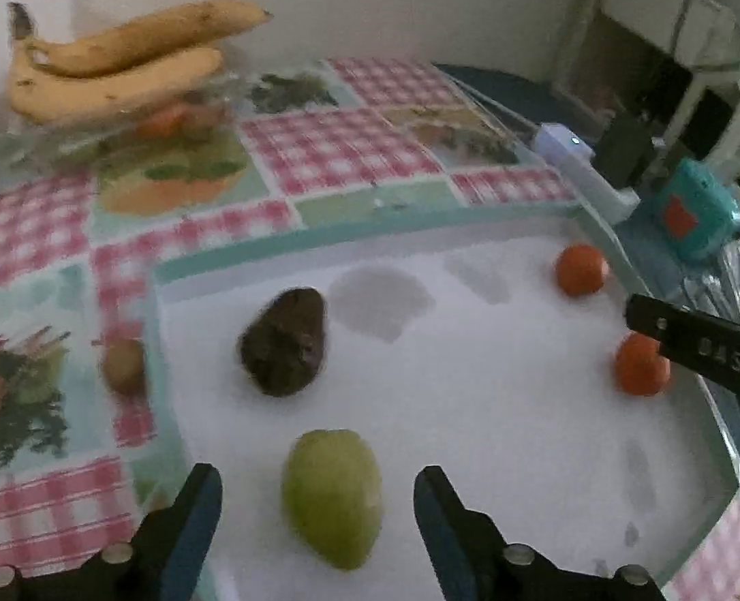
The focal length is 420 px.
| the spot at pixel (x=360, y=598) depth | 13.7 cm |
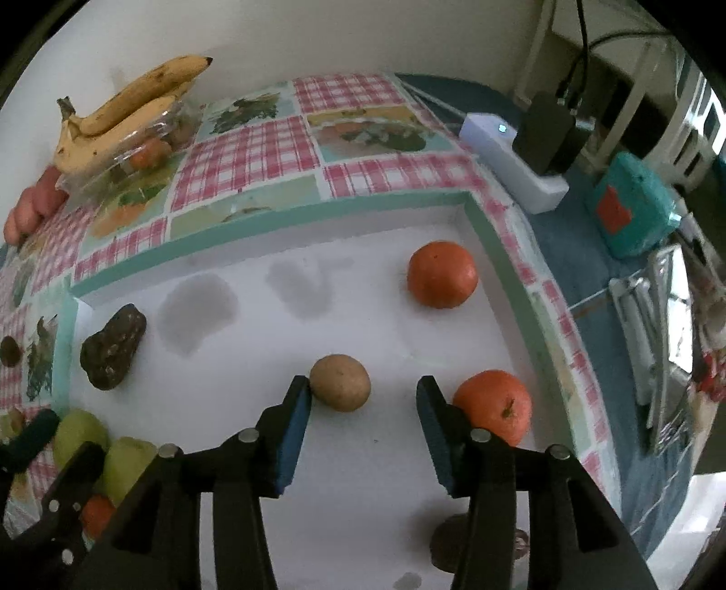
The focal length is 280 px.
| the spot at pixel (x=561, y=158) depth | 15.2 cm |
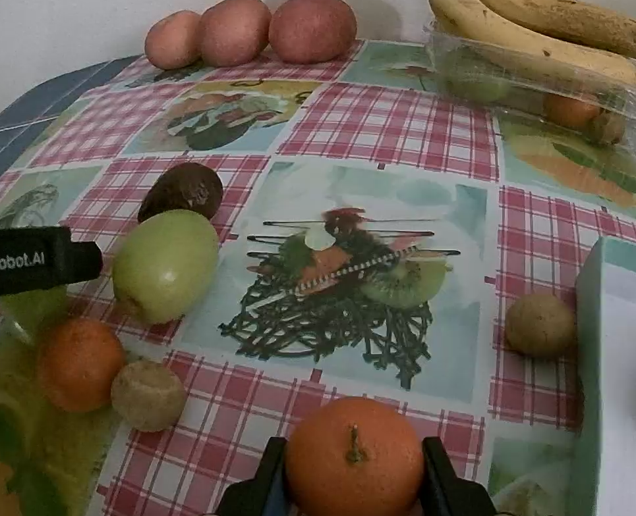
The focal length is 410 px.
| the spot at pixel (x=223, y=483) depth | 11.5 cm |
